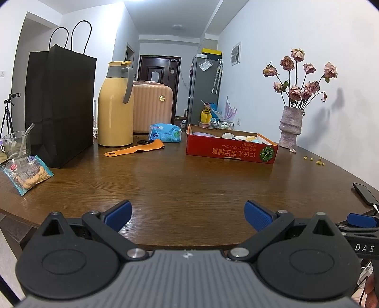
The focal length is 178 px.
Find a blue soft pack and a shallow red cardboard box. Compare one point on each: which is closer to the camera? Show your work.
Blue soft pack: pixel (165, 133), depth ≈ 71.3 cm
Shallow red cardboard box: pixel (231, 151), depth ≈ 58.5 cm
Depths: 58.5 < 71.3
Answer: shallow red cardboard box
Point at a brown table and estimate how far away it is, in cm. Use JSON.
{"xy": [189, 185], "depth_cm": 39.5}
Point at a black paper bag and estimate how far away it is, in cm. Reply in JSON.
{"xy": [60, 104], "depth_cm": 35.6}
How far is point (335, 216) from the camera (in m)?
0.289
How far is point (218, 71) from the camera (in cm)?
307.7
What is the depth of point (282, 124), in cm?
90.4
